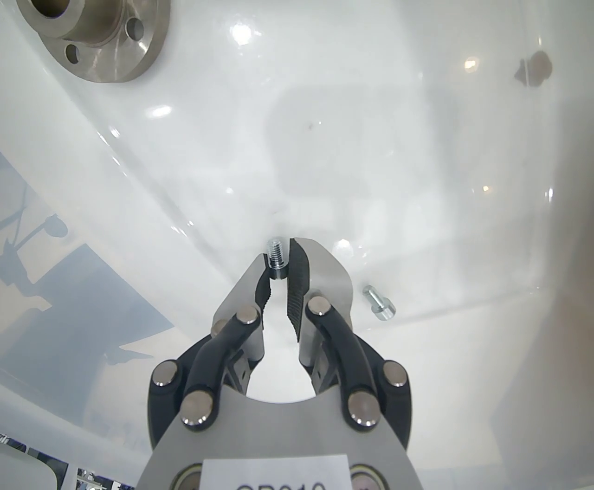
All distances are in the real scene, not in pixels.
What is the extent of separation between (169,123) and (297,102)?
2.42 inches

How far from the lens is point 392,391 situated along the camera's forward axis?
63 millimetres

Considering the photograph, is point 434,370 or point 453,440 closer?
point 434,370

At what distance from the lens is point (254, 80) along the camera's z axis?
8.8cm

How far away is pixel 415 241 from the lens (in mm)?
119

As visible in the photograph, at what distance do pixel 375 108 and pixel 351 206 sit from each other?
45 mm

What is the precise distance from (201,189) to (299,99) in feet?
0.22

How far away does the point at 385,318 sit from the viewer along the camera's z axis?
0.15 meters

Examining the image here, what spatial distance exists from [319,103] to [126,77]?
0.266 feet

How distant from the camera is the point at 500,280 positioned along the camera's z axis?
0.12 meters

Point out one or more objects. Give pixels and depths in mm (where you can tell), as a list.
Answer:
- clear tray [418, 140]
- bolt [277, 266]: 121 mm
- metal flange [92, 42]: 74 mm

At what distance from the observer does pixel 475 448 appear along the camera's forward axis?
0.929 ft

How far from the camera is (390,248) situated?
12.4 centimetres

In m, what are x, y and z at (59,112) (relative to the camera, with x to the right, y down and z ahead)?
(-0.117, -0.070, 0.104)

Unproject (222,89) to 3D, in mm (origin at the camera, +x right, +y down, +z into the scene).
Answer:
(-28, -67, 92)

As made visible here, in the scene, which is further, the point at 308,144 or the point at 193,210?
the point at 193,210

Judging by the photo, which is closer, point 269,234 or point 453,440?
point 269,234

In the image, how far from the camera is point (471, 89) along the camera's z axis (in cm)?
7.7
